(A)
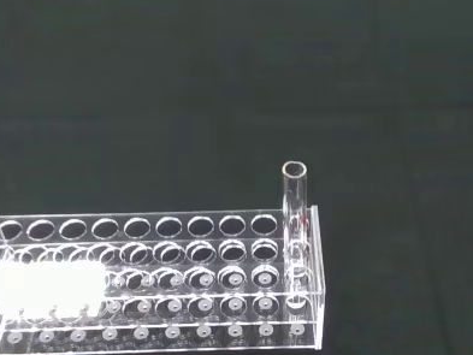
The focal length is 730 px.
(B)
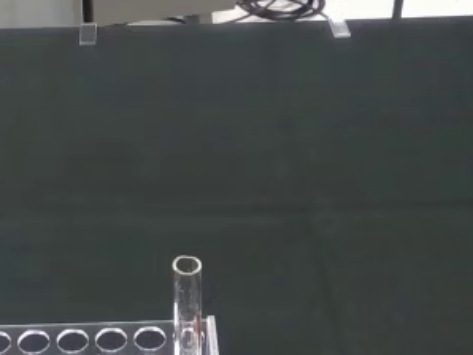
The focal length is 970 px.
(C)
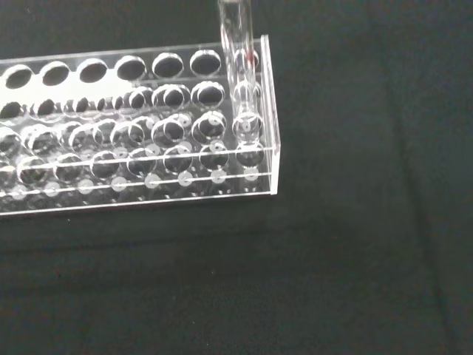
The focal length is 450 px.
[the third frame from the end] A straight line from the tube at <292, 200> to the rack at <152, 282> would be 132 mm long.
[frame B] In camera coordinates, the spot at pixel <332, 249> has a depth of 781 mm.
